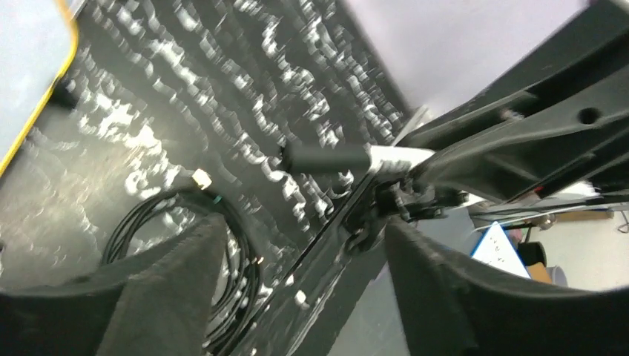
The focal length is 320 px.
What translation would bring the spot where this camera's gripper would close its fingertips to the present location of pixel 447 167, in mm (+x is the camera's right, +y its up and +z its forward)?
(68, 24, 3)

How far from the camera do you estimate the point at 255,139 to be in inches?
17.30

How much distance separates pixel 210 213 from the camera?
0.377 meters

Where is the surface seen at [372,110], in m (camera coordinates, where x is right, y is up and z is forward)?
(0.123, 0.136, 0.615)

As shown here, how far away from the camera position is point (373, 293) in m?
0.518

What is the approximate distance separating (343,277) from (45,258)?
359 millimetres

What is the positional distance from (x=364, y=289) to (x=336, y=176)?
185 millimetres

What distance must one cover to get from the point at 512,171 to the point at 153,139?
1.120ft

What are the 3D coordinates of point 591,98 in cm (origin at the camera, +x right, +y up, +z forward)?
(12.8, 3.8, 14.3)

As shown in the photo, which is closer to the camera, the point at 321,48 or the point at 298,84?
the point at 298,84

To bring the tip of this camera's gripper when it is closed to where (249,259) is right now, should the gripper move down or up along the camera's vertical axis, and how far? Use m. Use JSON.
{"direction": "down", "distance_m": 0.079}

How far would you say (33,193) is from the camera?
0.932ft

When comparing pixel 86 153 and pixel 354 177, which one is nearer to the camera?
pixel 86 153

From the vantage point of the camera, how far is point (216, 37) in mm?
433

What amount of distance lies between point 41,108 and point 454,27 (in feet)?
2.073

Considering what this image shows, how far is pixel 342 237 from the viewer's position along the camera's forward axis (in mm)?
501

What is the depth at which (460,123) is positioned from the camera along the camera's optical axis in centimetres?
15.5

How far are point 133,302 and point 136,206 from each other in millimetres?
284

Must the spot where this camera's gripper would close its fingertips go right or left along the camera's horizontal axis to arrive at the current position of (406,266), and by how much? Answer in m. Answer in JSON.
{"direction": "right", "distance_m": 0.037}

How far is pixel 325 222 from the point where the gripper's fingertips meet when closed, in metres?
0.342

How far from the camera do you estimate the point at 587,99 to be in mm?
144

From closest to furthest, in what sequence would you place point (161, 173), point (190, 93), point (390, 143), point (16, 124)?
1. point (16, 124)
2. point (161, 173)
3. point (190, 93)
4. point (390, 143)

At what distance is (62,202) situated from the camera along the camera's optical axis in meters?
0.295

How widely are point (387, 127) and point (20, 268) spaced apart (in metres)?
0.572

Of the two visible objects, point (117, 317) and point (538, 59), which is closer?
point (117, 317)

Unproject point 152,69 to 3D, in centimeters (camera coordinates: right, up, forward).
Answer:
(-18.2, 13.0, 37.1)

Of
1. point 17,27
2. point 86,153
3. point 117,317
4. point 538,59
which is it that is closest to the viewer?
point 117,317
